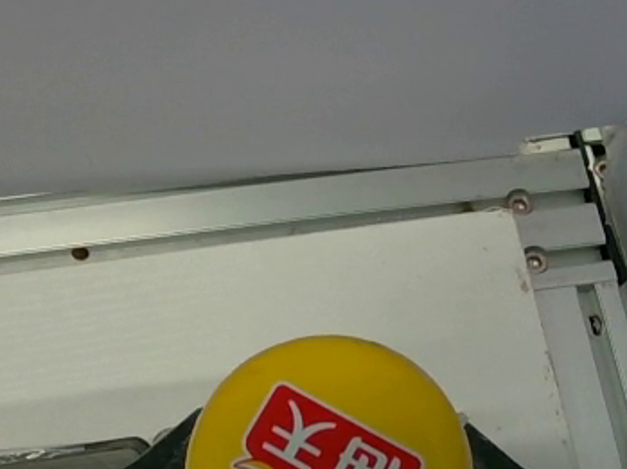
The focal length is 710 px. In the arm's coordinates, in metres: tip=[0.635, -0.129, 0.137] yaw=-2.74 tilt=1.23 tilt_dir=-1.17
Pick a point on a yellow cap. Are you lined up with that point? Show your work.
Yellow cap: at (329, 462)
Spot straight below the gripper: (326, 425)
Error right in the image ~ 0.000 m
Error up in the image ~ -0.020 m
Image right, in the arm's axes = (cos(yaw), sin(yaw)) = (cos(-2.74), sin(-2.74)) = (-0.920, -0.391)
Image up, in the arm's axes = (-sin(yaw), cos(yaw)) = (0.391, -0.920)
Move = error right * image right + error up * image up = 0.000 * (-0.920, -0.391) + (-0.020) * (0.391, -0.920) = (-0.008, 0.018) m
Goal = tip + move = (0.635, -0.129) + (-0.008, 0.018) = (0.627, -0.111) m
Length of the move = sqrt((-0.008)**2 + 0.018**2) = 0.01970 m
Lined up (within 0.02 m)? 0.01970 < 0.02, so yes
